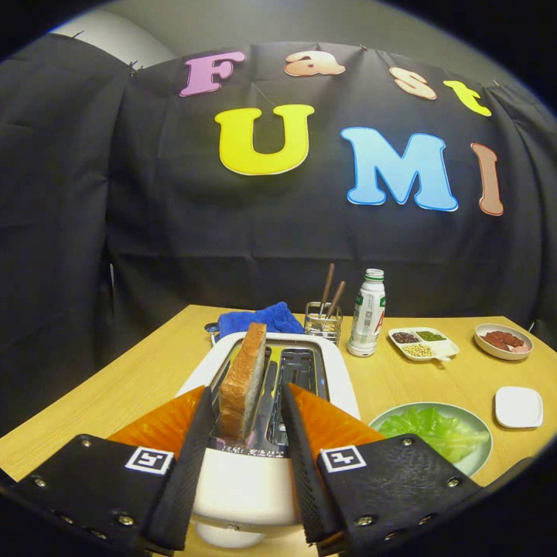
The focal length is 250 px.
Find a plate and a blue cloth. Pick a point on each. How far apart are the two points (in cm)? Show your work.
Plate: pixel (444, 346), depth ≈ 45.3 cm
Blue cloth: pixel (275, 316), depth ≈ 53.4 cm
Gap across the image ≈ 41.1 cm
Depth gap = 53.4 − 45.3 = 8.1 cm
Straight-line distance = √(gap across the image² + depth gap²) = √(41.1² + 8.1²) = 41.9 cm
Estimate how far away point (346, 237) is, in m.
0.66
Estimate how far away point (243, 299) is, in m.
0.77
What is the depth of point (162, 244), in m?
0.78
